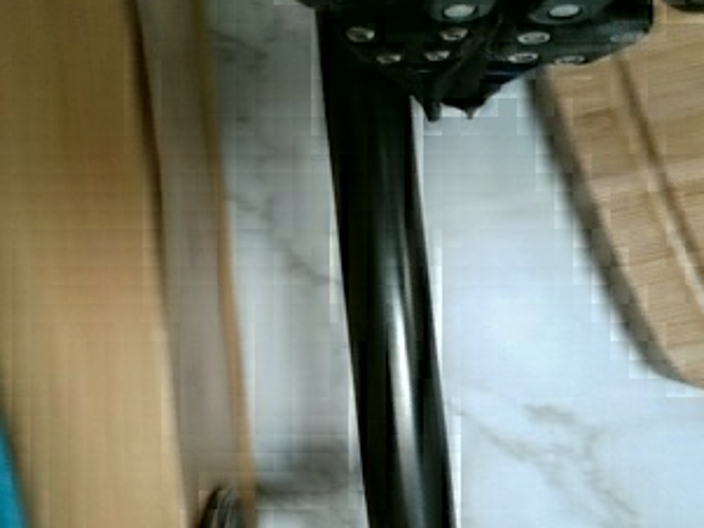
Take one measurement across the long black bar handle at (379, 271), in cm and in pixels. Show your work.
Actual size ≈ 1.8 cm
Opposite edges: (345, 275), (426, 266)
Apparent size = √((426 - 345)² + (275 - 266)²) = 81 px
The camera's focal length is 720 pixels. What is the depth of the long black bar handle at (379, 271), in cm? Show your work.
Distance from the camera = focal length × actual size / apparent size = 720 × 1.8 / 81 = 16.0 cm
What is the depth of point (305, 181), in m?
0.26
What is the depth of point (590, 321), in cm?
25.9
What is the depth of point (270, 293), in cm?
26.3
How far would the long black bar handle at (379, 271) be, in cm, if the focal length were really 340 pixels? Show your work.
Distance from the camera = focal length × actual size / apparent size = 340 × 1.8 / 81 = 7.6 cm
